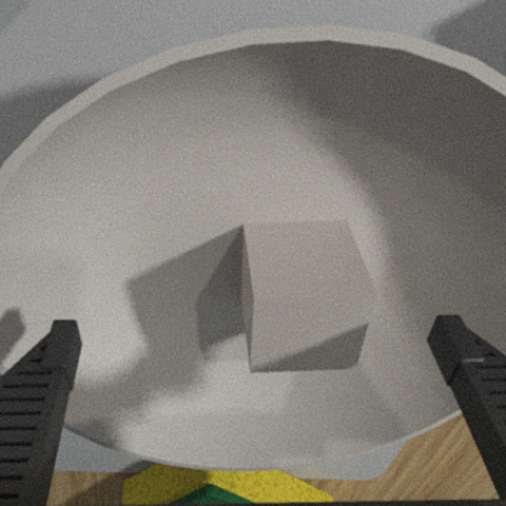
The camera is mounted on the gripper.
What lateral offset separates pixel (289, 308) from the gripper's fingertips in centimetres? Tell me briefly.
1.0 cm right, more or less.

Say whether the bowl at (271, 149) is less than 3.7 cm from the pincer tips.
No

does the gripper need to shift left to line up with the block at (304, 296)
No

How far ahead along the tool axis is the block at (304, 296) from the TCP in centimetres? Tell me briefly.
About 0.6 cm.

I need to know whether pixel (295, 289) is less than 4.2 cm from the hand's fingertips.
Yes

